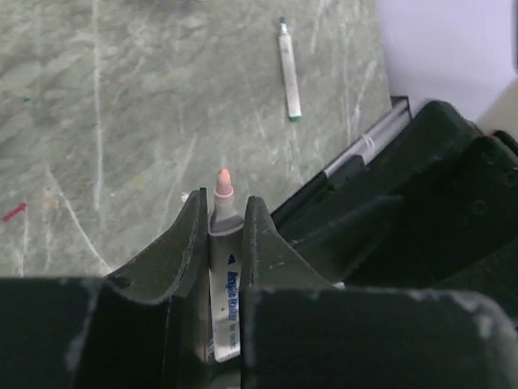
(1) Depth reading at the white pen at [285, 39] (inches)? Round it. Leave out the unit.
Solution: 18
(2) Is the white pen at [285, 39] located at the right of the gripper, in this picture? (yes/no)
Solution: yes
